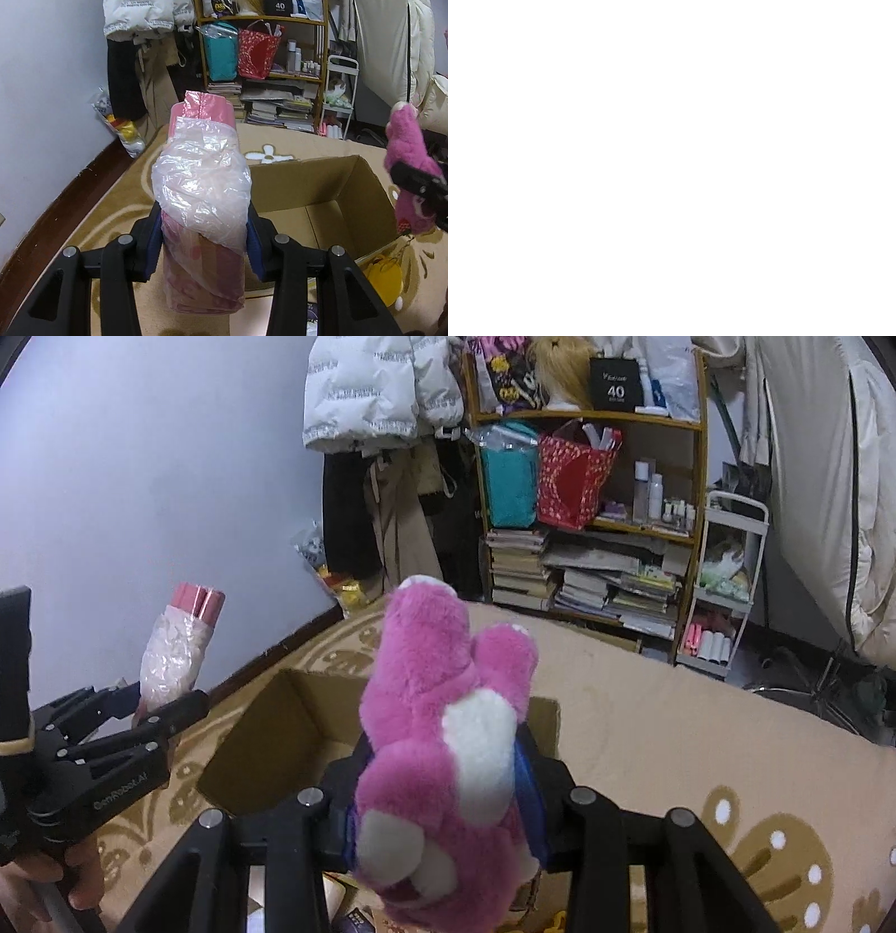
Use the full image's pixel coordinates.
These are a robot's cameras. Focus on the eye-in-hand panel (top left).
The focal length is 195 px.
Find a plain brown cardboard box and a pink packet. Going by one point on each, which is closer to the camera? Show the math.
Plain brown cardboard box: pixel (326, 193), depth ≈ 27.3 cm
Pink packet: pixel (203, 224), depth ≈ 9.0 cm
Comparison: 9.0 < 27.3
Closer to the camera: pink packet
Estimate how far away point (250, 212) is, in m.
0.096
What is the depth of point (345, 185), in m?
0.260
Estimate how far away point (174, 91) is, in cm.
106.2
